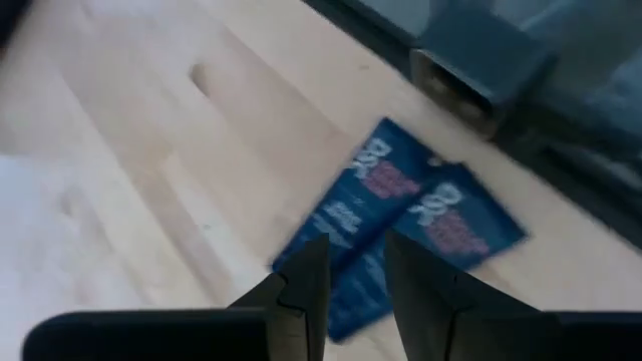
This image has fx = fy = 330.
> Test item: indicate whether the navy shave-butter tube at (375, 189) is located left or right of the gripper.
Right, that's it.
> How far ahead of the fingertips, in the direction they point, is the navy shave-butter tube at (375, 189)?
Something like 0.06 m.
